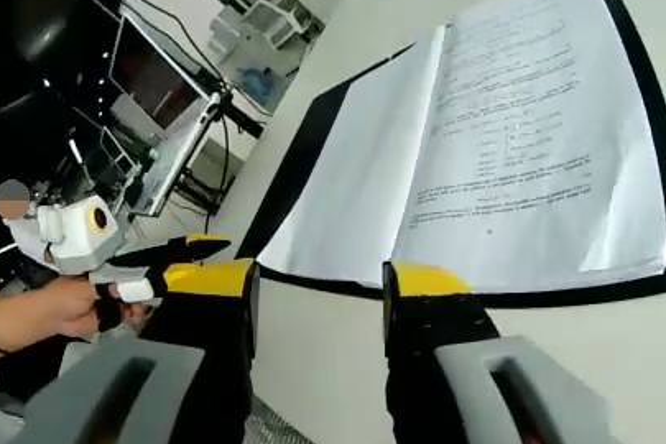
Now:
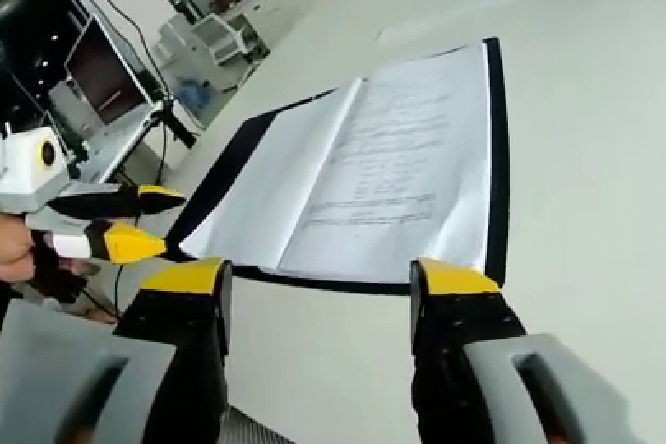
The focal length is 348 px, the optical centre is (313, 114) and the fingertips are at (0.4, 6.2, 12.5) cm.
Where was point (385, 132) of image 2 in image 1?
[496, 83]
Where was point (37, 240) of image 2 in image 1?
[101, 293]
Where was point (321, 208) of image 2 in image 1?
[432, 195]
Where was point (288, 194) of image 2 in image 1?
[384, 182]
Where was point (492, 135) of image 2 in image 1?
[634, 71]
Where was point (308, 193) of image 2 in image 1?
[410, 176]
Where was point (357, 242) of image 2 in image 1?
[493, 239]
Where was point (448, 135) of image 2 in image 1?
[580, 75]
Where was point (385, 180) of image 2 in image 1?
[513, 146]
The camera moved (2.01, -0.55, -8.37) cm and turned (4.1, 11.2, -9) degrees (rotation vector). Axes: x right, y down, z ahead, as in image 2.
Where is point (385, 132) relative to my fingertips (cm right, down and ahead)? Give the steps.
Match in image 1: (496, 83)
Lens distortion: too large to triangulate
Estimated depth: about 36.1 cm
Right of the camera = (x - centre x) * depth / focal length = (385 - 313) * 36.1 / 348 = 7.5 cm
Down from the camera = (y - centre y) * depth / focal length = (132 - 114) * 36.1 / 348 = 1.9 cm
Offset = (right, down, depth) - fingertips = (7.5, 1.9, 36.1) - (0.4, 6.2, 12.5) = (7.1, -4.3, 23.6) cm
Between the fingers? no
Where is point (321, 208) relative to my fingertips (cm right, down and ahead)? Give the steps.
Match in image 1: (432, 195)
Lens distortion: too large to triangulate
Estimated depth: about 32.6 cm
Right of the camera: about 0.8 cm
Down from the camera: about 9.0 cm
Offset = (right, down, depth) - fingertips = (0.8, 9.0, 32.6) - (0.4, 6.2, 12.5) = (0.4, 2.8, 20.1) cm
Between the fingers? no
